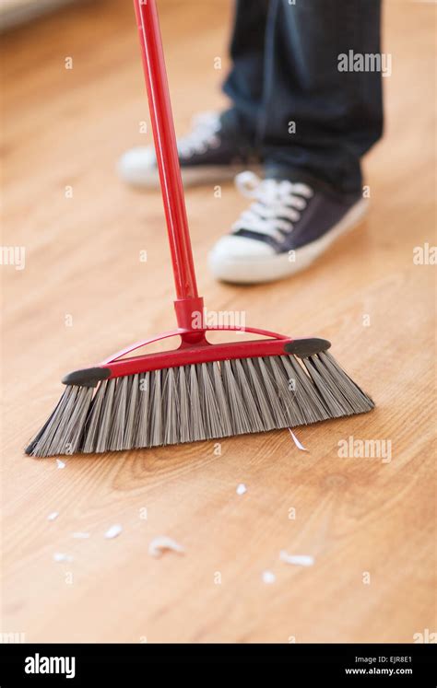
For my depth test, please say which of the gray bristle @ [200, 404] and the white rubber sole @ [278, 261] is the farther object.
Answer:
white rubber sole
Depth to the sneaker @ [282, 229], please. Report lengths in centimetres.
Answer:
169.6
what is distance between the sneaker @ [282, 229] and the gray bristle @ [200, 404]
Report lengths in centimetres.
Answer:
39.1
